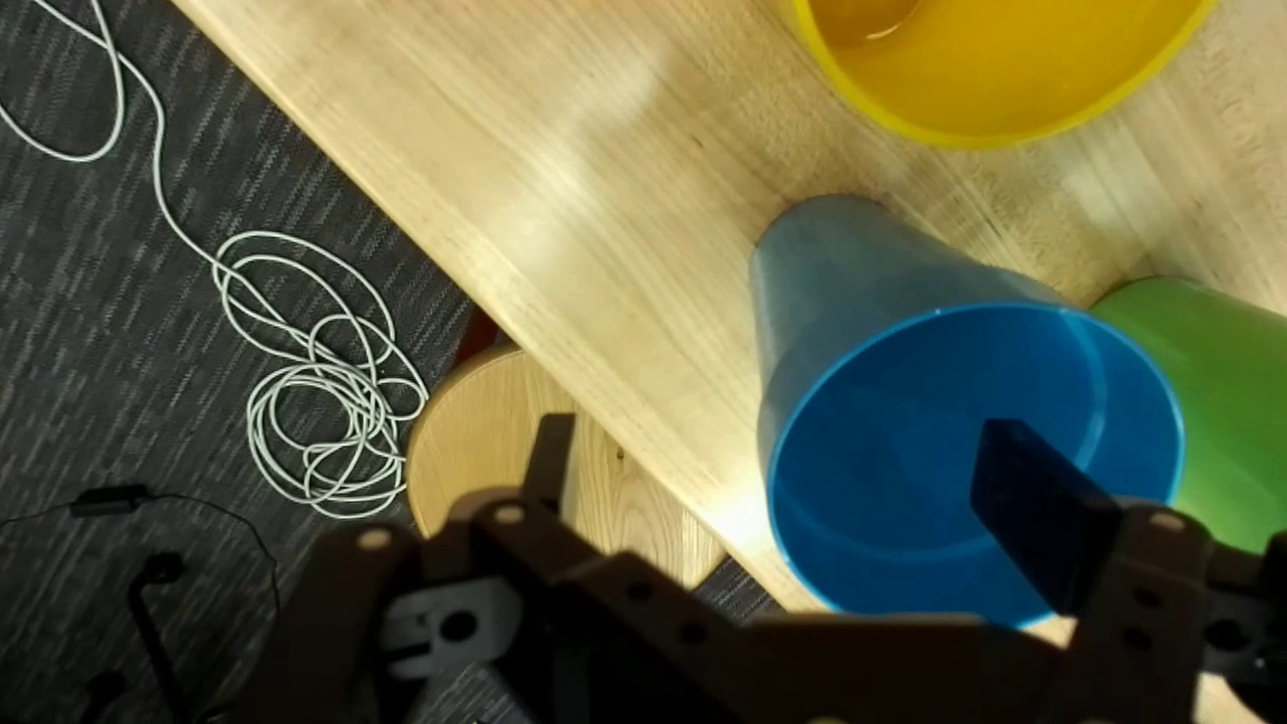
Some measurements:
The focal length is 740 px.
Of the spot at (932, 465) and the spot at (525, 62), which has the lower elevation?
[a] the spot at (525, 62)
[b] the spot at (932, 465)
a
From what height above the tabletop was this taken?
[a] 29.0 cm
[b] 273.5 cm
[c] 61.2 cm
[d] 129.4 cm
a
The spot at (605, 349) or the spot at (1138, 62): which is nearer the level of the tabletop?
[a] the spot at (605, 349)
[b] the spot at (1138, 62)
a
